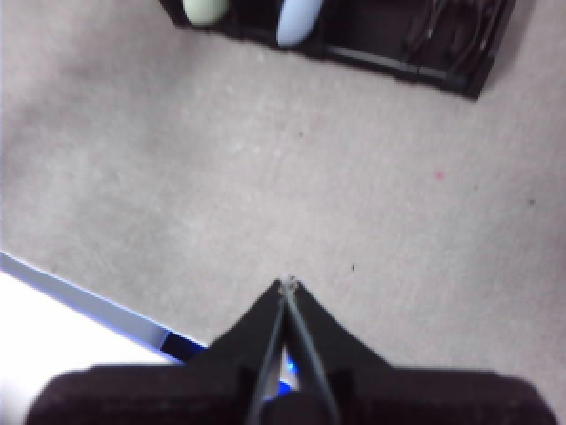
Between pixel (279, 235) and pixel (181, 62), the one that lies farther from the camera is pixel (181, 62).
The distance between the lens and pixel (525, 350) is three hundred sixty-two millimetres.
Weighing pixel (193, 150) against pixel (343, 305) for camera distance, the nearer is pixel (343, 305).
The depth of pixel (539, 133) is four hundred twelve millimetres.
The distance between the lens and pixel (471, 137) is four hundred twenty-five millimetres.
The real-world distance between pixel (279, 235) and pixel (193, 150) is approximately one hundred fifty-three millimetres.
